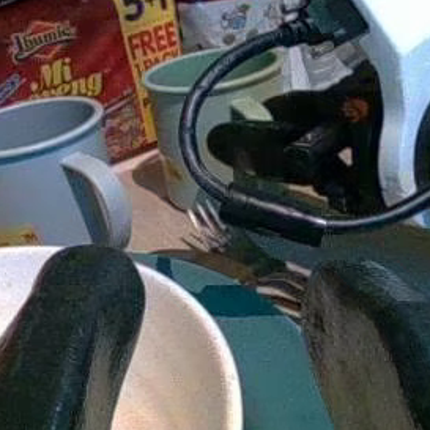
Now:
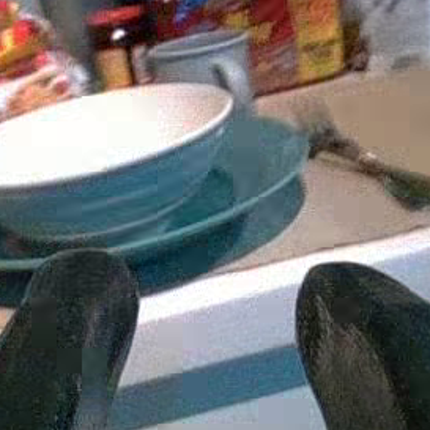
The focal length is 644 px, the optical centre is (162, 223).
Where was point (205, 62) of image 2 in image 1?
[50, 163]
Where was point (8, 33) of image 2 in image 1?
out of view
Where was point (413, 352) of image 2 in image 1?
on the gripper
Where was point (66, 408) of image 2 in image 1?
on the gripper
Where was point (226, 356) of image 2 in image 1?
out of view
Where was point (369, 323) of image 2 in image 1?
on the gripper
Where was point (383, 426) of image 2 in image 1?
on the gripper
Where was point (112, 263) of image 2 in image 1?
on the gripper
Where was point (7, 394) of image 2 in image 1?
on the gripper
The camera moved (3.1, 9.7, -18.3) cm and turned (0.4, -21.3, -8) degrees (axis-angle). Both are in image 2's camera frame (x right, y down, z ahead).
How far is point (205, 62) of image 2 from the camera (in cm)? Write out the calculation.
Same point in image 1: (50, 163)
Lens distortion: small
Corrected for the turn = (50, 163) rotated by (-0.4, 21.3, 8) degrees = (301, 169)
Disparity in y = 169 - 62 = 107 px
Pixels from centre = 169 - 223 = -54 px
Depth = (focal length * move down - pixels from centre * move ahead) / disparity = (644 * 9.7 - (-54) * (-18.3)) / 107 = (6246.8 - 988.2) / 107 = 5258.6 / 107 = 49.1 cm
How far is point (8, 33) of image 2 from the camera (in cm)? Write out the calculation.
Same point in image 1: out of view, so can't triangulate
Estimated depth: about 58.0 cm
